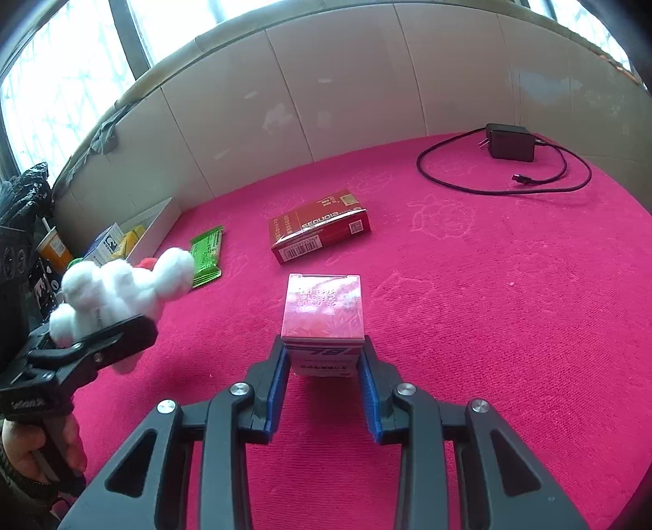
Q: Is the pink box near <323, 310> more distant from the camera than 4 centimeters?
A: yes
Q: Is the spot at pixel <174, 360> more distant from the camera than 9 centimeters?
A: yes
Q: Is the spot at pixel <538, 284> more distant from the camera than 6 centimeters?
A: yes
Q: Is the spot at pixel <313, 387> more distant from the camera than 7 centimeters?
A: yes
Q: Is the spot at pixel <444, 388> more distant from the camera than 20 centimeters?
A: no
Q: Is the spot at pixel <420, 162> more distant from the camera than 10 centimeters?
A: yes
